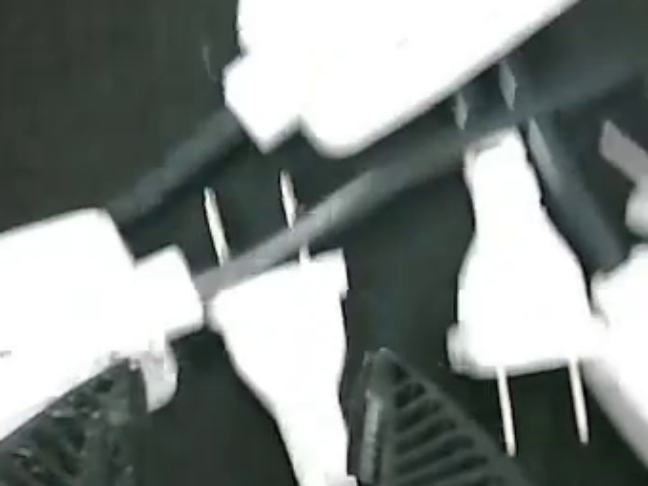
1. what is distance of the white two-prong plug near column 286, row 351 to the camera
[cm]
14.5cm
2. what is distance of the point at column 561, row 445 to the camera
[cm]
15.9cm
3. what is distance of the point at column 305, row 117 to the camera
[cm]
13.9cm
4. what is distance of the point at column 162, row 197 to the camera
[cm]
14.4cm
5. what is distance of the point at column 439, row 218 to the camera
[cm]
15.2cm
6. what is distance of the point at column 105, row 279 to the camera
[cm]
14.0cm
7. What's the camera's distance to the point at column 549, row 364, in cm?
15.8cm
